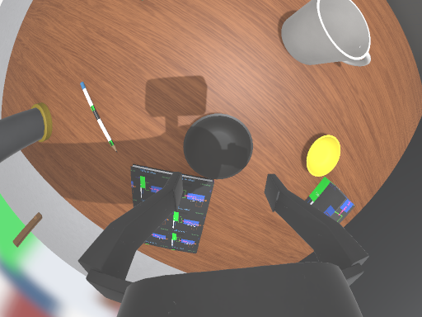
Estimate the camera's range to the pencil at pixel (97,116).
around 9.0 in
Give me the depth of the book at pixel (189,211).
around 11.7 in
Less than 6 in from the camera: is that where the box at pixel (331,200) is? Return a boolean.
false
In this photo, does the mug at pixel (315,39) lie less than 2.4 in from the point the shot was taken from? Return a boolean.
false
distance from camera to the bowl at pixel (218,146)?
around 9.9 in
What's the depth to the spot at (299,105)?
around 8.9 in
